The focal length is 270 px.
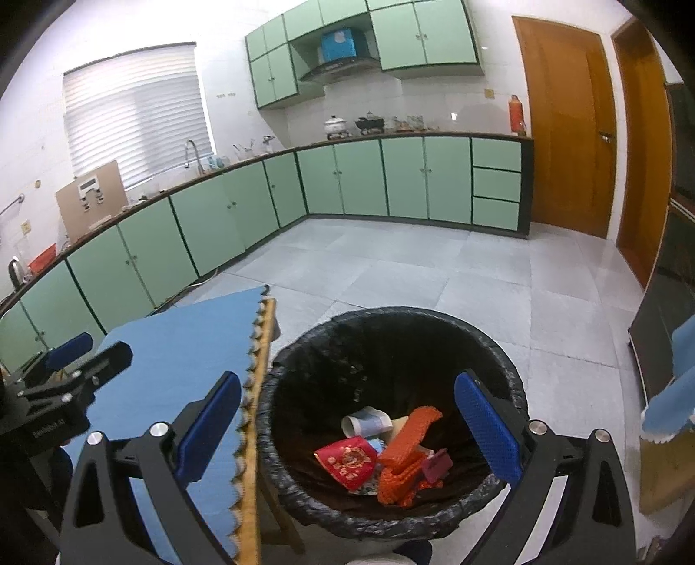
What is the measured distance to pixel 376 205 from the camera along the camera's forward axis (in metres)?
2.287

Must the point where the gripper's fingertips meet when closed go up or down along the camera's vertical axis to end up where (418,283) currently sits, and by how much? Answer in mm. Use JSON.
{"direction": "up", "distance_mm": 102}

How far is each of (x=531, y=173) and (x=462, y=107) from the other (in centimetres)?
96.0

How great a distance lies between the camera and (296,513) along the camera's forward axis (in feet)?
0.657

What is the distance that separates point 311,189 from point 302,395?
2535 mm

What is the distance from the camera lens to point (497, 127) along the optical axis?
1733mm

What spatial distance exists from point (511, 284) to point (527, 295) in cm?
13.0

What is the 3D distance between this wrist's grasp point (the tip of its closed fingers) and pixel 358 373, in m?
0.328

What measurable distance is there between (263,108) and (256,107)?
3.52 inches

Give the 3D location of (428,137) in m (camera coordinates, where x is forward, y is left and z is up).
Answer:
(1.688, -0.603, 1.190)

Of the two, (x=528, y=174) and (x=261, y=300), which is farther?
(x=528, y=174)

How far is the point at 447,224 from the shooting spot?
2.028 meters

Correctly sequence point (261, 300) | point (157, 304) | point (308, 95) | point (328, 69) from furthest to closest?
point (308, 95), point (328, 69), point (157, 304), point (261, 300)

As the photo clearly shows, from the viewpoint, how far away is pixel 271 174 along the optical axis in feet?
7.343

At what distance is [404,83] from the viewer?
191.0 centimetres

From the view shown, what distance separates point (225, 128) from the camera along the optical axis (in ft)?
7.116

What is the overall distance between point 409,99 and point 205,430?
109.82 inches

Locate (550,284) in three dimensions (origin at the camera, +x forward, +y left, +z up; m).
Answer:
(1.232, -1.179, 0.064)

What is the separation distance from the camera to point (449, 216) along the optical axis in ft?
6.487

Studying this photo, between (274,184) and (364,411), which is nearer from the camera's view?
(364,411)

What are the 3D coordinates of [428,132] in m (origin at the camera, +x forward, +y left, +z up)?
(1.667, -0.598, 1.217)

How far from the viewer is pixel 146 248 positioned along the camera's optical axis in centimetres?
143.0

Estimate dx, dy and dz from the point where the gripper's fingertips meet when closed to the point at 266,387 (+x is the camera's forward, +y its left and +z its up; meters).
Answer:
(0.202, 0.111, -0.087)

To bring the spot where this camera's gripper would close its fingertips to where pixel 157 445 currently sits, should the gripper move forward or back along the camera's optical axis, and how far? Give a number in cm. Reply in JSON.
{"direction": "back", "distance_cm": 7.1}

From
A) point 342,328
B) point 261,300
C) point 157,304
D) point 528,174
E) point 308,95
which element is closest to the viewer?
point 342,328

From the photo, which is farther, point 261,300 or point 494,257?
point 494,257

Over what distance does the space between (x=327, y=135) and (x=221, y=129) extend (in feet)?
3.693
